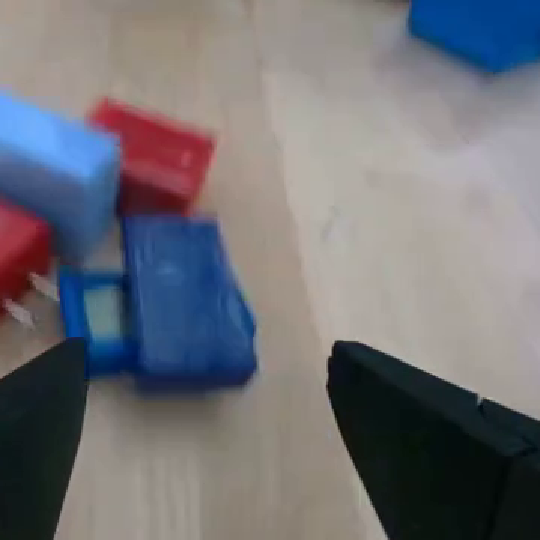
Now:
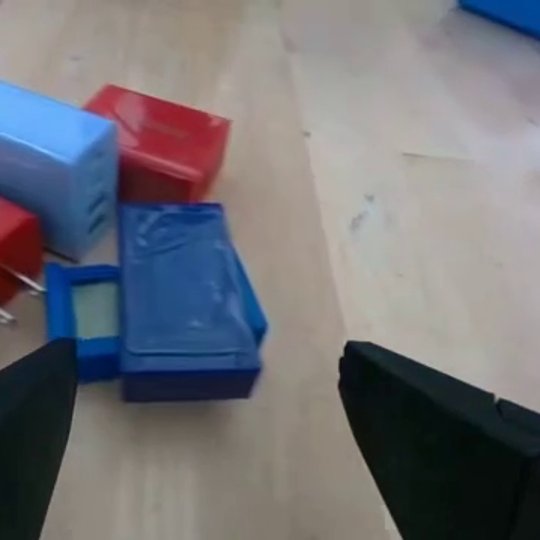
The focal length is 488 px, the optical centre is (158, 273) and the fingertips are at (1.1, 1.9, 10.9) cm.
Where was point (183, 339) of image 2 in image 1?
[192, 342]
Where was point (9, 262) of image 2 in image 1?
[27, 269]
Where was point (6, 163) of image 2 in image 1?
[22, 177]
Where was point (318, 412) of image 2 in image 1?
[301, 403]
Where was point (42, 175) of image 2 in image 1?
[57, 189]
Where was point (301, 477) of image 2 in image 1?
[289, 464]
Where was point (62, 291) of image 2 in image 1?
[74, 294]
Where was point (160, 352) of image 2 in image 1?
[173, 355]
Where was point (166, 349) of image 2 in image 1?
[178, 353]
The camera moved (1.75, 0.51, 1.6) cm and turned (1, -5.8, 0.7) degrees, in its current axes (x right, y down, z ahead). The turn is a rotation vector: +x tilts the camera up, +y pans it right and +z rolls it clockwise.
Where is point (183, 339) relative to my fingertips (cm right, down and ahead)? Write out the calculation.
Same point in image 1: (192, 342)
Lens distortion: small
Corrected for the turn = (192, 342) rotated by (-1, 5.8, -0.7) degrees = (243, 351)
Parallax in x = 243 - 183 = 60 px
Pixels from centre = 243 - 158 = 85 px
Depth = (focal length * move right - pixels from centre * move ahead) / parallax = (488 * 1.75 - 85 * 1.6) / 60 = (854 - 136) / 60 = 718 / 60 = 12.0 cm
Right of the camera = (x - centre x) * depth / focal length = (183 - 158) * 12.0 / 488 = 0.6 cm
Down from the camera = (y - centre y) * depth / focal length = (339 - 273) * 12.0 / 488 = 1.6 cm
From the fingertips = (right, down, depth) - fingertips = (0.6, 1.6, 12.0) - (1.1, 1.9, 10.9) = (-0.5, -0.3, 1.1) cm
Is that point where the fingertips would close? maybe
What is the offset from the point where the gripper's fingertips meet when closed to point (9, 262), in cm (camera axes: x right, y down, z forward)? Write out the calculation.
Same point in image 1: (27, 269)
Lens distortion: small
Corrected for the turn = (27, 269) rotated by (-1, 5.8, -0.7) degrees = (79, 279)
Parallax in x = 79 - 9 = 70 px
Pixels from centre = 79 - 158 = -79 px
Depth = (focal length * move right - pixels from centre * move ahead) / parallax = (488 * 1.75 - (-79) * 1.6) / 70 = (854 - (-126.4)) / 70 = 980.4 / 70 = 14.0 cm
Right of the camera = (x - centre x) * depth / focal length = (9 - 158) * 14.0 / 488 = -4.3 cm
Down from the camera = (y - centre y) * depth / focal length = (262 - 273) * 14.0 / 488 = -0.3 cm
From the fingertips = (right, down, depth) - fingertips = (-4.3, -0.3, 14.0) - (1.1, 1.9, 10.9) = (-5.4, -2.2, 3.1) cm
Is that point where the fingertips would close? no
